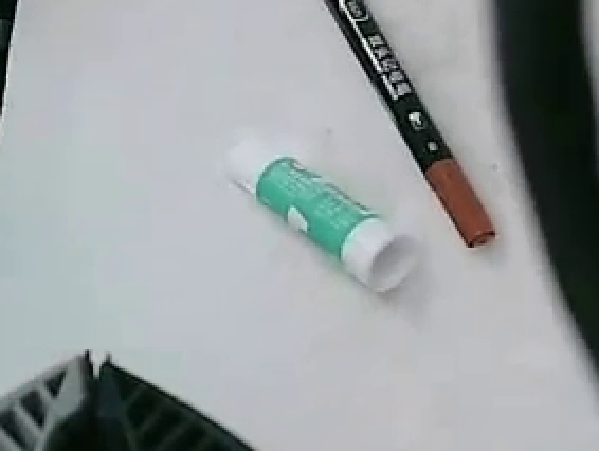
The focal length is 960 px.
<question>From where this photo was taken, how far away is the spot at pixel (388, 265)?
[a] 14.2 cm [b] 3.2 cm [c] 6.7 cm [d] 29.9 cm</question>
<answer>d</answer>
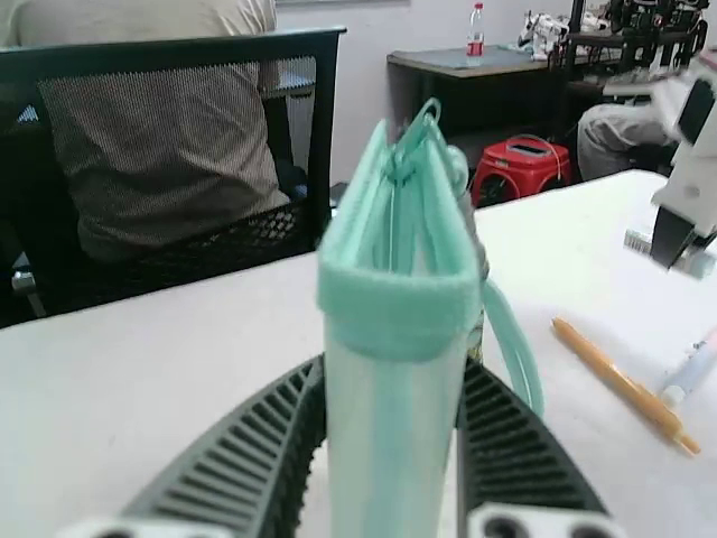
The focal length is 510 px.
<question>From where this photo was taken, how far away is the spot at pixel (249, 502)?
[a] 3.3 cm [b] 5.7 cm [c] 10.0 cm [d] 17.5 cm</question>
<answer>c</answer>
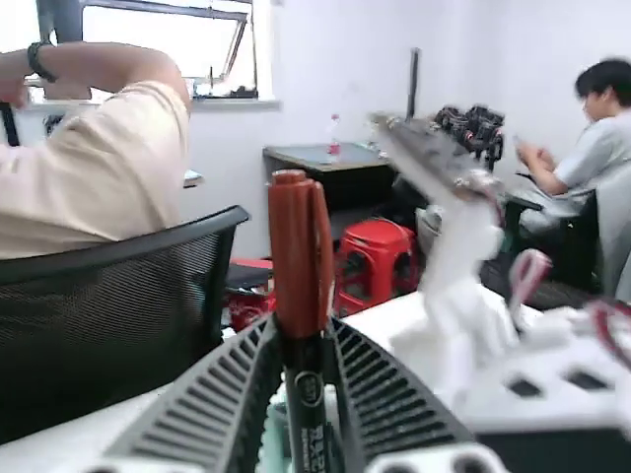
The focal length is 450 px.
<question>From where this photo was taken, how far away is the spot at pixel (307, 413)?
[a] 6.4 cm [b] 12.6 cm</question>
<answer>b</answer>
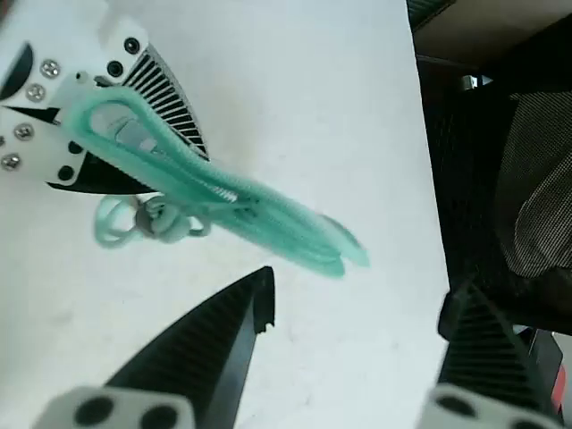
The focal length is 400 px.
<question>From where this photo was taken, how far away is the spot at pixel (378, 113)?
[a] 25.6 cm [b] 53.5 cm</question>
<answer>b</answer>
